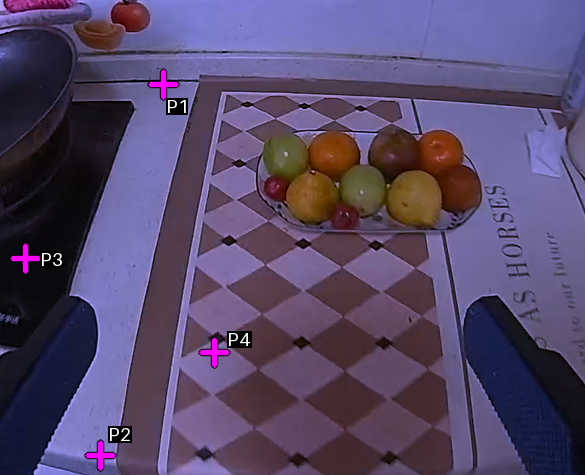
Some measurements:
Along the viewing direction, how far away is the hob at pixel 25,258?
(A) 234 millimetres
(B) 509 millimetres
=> B
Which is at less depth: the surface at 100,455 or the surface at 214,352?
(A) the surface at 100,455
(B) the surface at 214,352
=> A
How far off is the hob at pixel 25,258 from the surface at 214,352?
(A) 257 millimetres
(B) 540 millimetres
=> A
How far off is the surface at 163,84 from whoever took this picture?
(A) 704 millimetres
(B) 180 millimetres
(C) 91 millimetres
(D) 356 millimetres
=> A
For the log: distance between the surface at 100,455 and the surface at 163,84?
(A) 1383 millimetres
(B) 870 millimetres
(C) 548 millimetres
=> C
